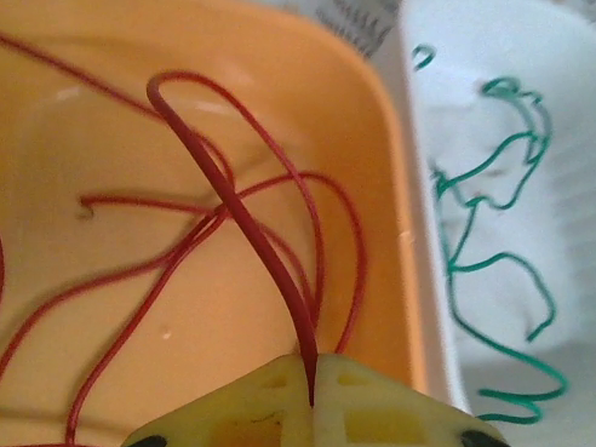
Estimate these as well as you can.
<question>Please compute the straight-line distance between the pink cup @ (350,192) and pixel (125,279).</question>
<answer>There isn't a pink cup in this view.</answer>
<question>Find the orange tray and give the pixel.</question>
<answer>(313,87)</answer>
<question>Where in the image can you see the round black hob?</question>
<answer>I don't see the round black hob anywhere in the frame.</answer>
